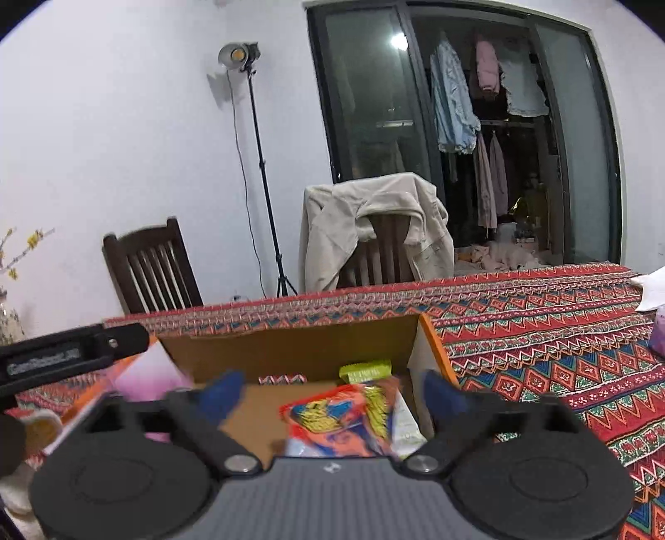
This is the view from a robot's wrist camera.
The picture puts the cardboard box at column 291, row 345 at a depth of 33.2 centimetres.
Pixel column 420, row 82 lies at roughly 156.4 centimetres from the camera.
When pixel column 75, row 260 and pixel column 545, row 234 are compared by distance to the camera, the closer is pixel column 75, row 260.
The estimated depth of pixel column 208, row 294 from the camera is 133.0 centimetres.
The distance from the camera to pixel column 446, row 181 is 278.5 centimetres.
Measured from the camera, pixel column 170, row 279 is 103.2 centimetres away.
